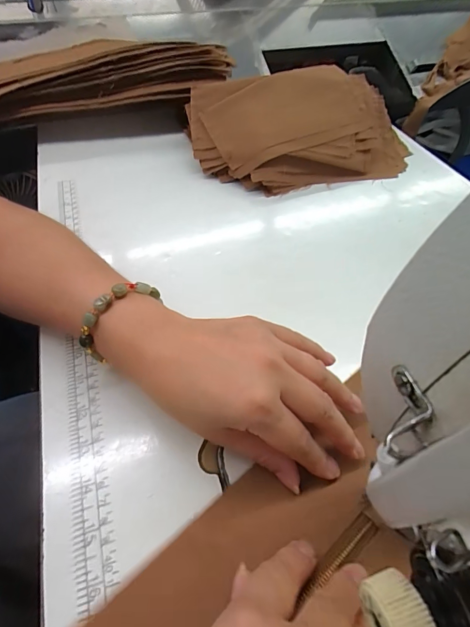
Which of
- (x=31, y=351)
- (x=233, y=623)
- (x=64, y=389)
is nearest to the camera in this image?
(x=233, y=623)

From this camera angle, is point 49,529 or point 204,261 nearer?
point 49,529

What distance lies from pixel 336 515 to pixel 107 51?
22.81 inches

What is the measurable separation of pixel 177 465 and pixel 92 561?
0.226ft

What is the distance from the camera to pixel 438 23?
904 mm

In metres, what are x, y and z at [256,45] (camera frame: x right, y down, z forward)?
(0.048, -0.593, 0.743)

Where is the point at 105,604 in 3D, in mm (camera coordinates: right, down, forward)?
(-71, 157, 206)

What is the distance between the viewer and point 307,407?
0.22 meters

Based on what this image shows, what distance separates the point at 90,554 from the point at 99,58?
0.54 metres

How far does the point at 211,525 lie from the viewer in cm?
23.0

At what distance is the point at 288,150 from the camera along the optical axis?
421 mm

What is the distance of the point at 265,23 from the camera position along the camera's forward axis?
2.611 feet

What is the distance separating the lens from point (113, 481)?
9.43 inches

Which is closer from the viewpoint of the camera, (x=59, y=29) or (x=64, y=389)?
(x=64, y=389)

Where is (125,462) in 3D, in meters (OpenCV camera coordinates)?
(-0.074, 0.099, 0.246)

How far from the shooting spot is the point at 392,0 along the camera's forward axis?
0.90m

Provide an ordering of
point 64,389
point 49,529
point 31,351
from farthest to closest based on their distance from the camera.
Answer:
point 31,351 → point 64,389 → point 49,529

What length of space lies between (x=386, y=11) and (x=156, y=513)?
3.975ft

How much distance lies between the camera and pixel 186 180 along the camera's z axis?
443 millimetres

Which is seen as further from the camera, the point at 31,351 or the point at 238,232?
the point at 31,351

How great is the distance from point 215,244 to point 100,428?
0.29 metres

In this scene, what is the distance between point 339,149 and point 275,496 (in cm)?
39.5

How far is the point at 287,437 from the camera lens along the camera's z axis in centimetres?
21.6
